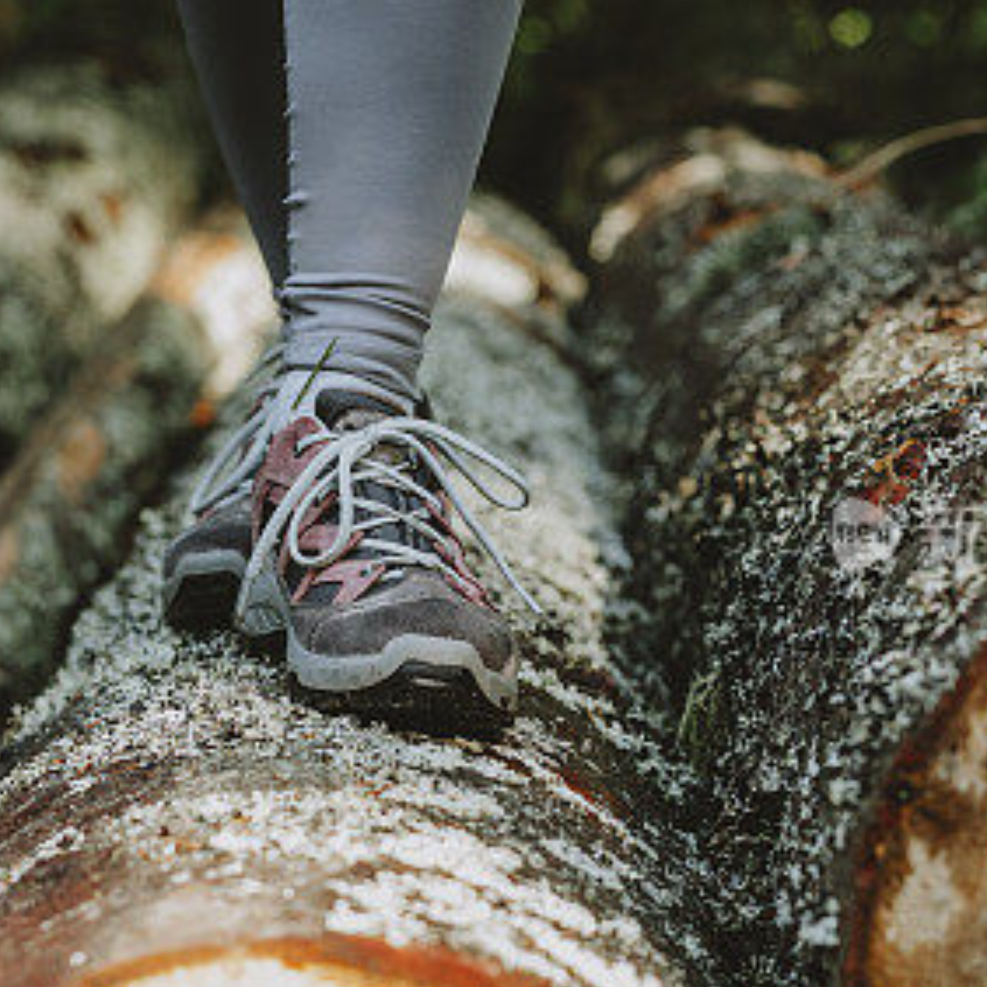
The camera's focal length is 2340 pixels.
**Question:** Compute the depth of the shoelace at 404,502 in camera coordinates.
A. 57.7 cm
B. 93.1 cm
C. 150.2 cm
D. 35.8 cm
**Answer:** B

